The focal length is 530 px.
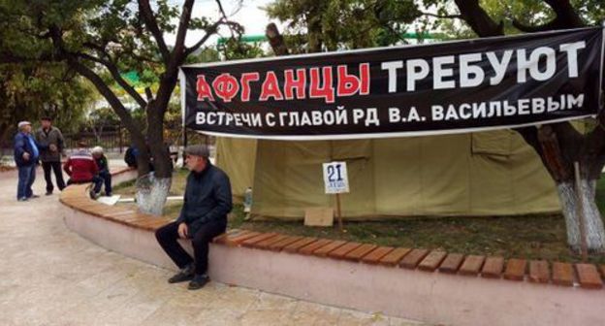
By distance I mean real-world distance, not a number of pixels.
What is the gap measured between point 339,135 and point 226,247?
1.84 meters

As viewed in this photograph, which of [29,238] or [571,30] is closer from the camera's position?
[571,30]

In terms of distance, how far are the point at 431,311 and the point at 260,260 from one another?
1.64 metres

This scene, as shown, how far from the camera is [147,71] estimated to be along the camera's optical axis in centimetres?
954

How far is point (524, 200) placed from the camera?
8.41m

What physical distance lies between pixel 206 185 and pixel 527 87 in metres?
3.22

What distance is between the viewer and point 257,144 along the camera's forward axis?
329 inches

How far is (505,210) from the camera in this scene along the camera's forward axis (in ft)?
27.3

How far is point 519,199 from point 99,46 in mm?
6980

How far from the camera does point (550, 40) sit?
502 centimetres

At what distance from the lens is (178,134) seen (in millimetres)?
21344

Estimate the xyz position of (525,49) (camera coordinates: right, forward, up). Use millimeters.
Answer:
(2137, 5109, 1080)

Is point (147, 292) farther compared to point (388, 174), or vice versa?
point (388, 174)

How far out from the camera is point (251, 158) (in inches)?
384

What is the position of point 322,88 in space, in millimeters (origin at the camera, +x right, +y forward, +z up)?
(226, 6078, 844)

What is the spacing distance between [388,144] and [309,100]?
2440 millimetres

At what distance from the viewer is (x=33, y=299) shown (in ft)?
15.8

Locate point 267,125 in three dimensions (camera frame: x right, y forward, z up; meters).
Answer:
(-0.43, 6.44, 0.45)

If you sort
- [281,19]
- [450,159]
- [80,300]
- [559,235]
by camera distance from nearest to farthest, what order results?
1. [80,300]
2. [559,235]
3. [450,159]
4. [281,19]

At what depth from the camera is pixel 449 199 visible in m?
8.19

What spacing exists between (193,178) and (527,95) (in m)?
3.34

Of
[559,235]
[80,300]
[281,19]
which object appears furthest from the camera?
[281,19]

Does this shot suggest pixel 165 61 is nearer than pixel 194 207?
No
